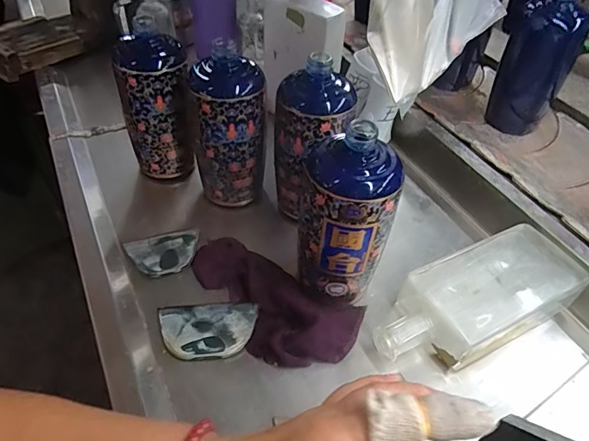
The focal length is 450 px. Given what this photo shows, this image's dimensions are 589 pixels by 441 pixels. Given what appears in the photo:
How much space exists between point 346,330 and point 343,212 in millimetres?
137

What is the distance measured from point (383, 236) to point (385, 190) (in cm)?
4.6

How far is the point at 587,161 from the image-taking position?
0.605 m

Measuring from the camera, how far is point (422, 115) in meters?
0.656

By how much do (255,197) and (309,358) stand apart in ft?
0.727

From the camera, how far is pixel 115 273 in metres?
0.672

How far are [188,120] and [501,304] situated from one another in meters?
0.387

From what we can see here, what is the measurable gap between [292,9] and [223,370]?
44.0cm

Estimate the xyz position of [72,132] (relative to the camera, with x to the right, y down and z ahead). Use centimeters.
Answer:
(-31.0, -12.2, 62.4)

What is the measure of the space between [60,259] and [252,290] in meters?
0.946

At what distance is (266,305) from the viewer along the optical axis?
0.442 m

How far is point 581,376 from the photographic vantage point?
1.227ft

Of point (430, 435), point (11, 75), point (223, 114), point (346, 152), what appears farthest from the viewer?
point (11, 75)

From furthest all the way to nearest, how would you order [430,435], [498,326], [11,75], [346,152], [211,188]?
1. [11,75]
2. [211,188]
3. [498,326]
4. [346,152]
5. [430,435]

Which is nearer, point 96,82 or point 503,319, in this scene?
point 503,319

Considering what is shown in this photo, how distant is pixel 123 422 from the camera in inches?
10.86

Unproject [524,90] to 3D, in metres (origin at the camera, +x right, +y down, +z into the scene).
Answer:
(0.314, -0.177, 0.611)

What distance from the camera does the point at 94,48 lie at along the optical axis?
2.579ft

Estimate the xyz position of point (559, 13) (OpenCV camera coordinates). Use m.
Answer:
(0.317, -0.248, 0.536)

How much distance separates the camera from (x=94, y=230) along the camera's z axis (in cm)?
67.0

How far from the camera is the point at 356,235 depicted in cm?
37.2

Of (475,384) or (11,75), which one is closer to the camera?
(475,384)

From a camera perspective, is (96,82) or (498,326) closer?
(498,326)
